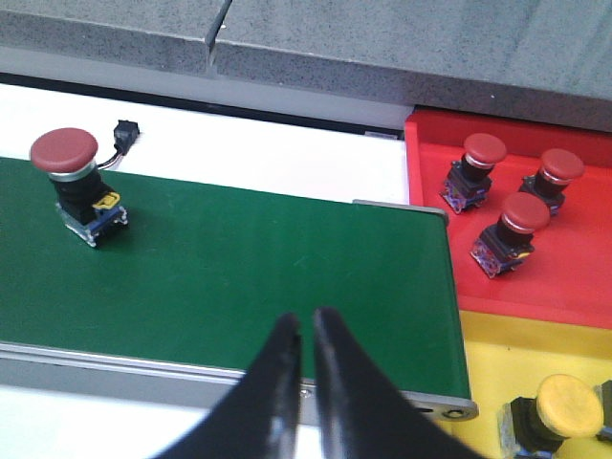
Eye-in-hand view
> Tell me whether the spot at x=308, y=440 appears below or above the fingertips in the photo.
The spot at x=308, y=440 appears below the fingertips in the photo.
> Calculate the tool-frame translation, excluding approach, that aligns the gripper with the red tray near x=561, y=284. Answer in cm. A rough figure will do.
Move 23 cm right and 13 cm down.
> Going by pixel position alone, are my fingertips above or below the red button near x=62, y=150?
The fingertips appear below the red button near x=62, y=150 in the picture.
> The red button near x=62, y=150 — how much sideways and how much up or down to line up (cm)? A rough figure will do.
Translate 14 cm left and 1 cm up.
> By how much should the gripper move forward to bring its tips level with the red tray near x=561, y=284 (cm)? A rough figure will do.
Around 28 cm to go.
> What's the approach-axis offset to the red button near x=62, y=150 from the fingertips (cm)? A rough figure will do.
17 cm along the approach axis.
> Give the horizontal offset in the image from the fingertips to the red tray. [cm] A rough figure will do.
Estimate: 23 cm right.
